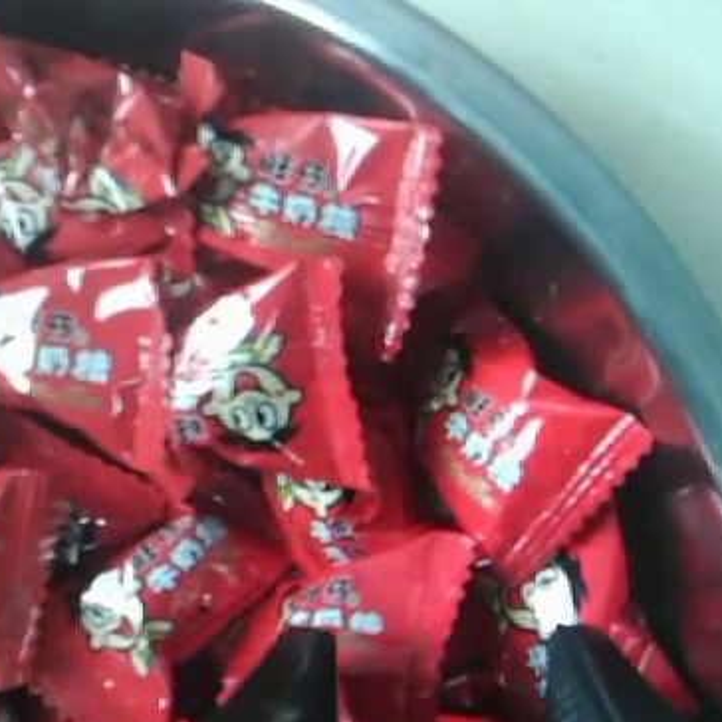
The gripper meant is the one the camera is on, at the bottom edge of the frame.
Operator: How far from the camera would you say the red candy at (x=522, y=457) is in inches? Just the number.
Robot: 5
Operator: Looking at the image, is the steel bowl at (x=590, y=276) situated on the gripper's left or right?
Robot: right
Operator: How far from the camera would you say the steel bowl at (x=590, y=276) is in inches? Just the number.
Robot: 5
Operator: From the hand camera, give the steel bowl at (x=590, y=276)'s vertical offset from the gripper centerline. In inches, please.
Robot: 2 up
Operator: Looking at the gripper, is the red candy at (x=522, y=457) off to its left or its right?
Robot: right
